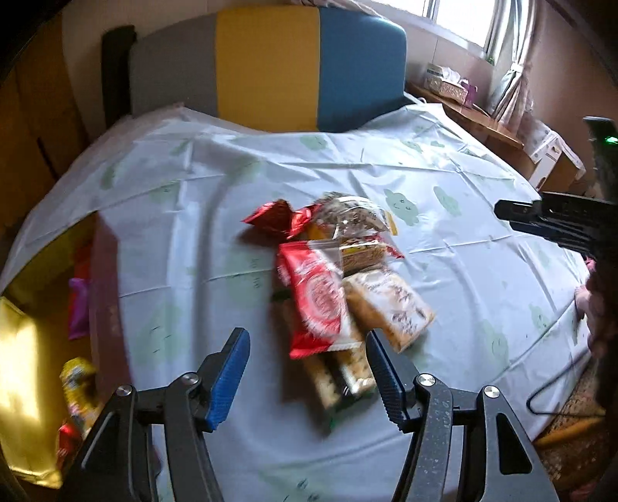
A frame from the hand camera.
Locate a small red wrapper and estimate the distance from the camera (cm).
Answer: 276,218, 22.4 cm
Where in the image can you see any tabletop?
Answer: 185,216
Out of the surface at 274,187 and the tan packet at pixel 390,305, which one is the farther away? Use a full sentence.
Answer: Seen from the camera, of the surface at 274,187 and the tan packet at pixel 390,305 the further one is the surface at 274,187.
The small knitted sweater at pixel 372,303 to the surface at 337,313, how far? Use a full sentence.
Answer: This photo doesn't show any small knitted sweater.
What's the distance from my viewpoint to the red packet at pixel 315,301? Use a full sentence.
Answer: The scene depth at the red packet at pixel 315,301 is 16.4 cm.
